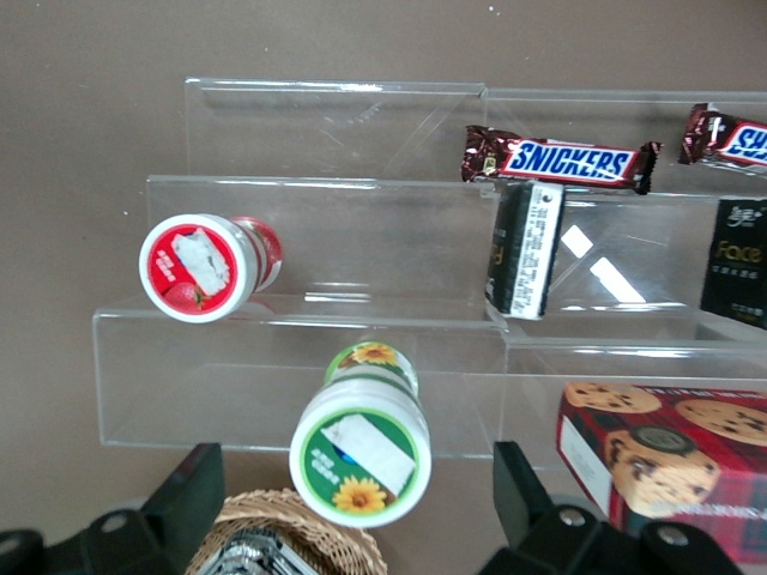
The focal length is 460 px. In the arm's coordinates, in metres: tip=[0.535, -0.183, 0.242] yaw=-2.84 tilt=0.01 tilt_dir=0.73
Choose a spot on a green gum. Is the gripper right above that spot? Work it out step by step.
Green gum: at (363, 445)
Spot straight below the gripper: (363, 423)
Error right in the image ≈ 0.000 m
Error up in the image ≈ -0.008 m
Image right, in the arm's axes = (cos(yaw), sin(yaw)) = (cos(-2.84), sin(-2.84)) = (-0.955, -0.297)
Image up, in the arm's axes = (-sin(yaw), cos(yaw)) = (0.297, -0.955)
Move = error right × image right + error up × image up = 0.000 × (-0.955, -0.297) + (-0.008) × (0.297, -0.955) = (-0.002, 0.008) m
Target = tip + move = (0.535, -0.183) + (-0.002, 0.008) = (0.533, -0.175) m
Length of the move = √((-0.002)² + 0.008²) = 0.008 m
Lined up (within 0.02 m)? 0.008 < 0.02, so yes
